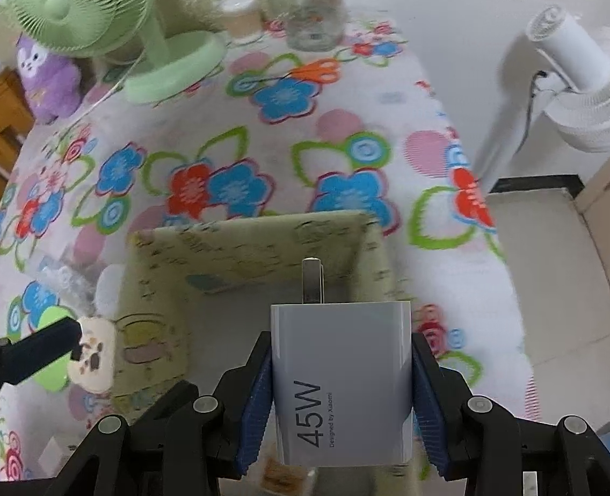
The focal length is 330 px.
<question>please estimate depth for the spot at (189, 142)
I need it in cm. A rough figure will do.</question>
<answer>36</answer>
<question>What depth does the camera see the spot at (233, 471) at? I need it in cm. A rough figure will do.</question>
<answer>6</answer>
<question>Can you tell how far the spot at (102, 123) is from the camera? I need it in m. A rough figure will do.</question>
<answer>0.41</answer>
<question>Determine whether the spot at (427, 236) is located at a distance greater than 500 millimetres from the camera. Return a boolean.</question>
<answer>false</answer>
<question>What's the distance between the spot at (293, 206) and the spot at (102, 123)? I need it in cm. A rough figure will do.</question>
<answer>36</answer>
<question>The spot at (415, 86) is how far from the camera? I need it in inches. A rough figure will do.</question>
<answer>14</answer>
